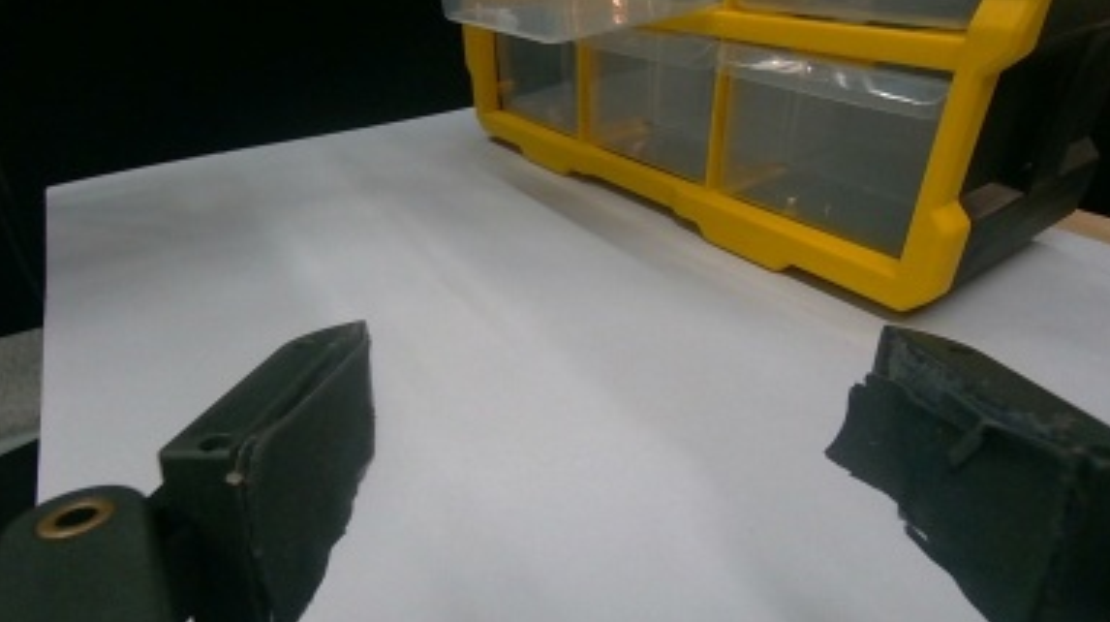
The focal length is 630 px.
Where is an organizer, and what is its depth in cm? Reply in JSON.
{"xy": [838, 114], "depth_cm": 28.4}
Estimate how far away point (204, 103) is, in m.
0.73
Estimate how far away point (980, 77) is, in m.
0.23
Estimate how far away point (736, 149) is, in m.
0.34
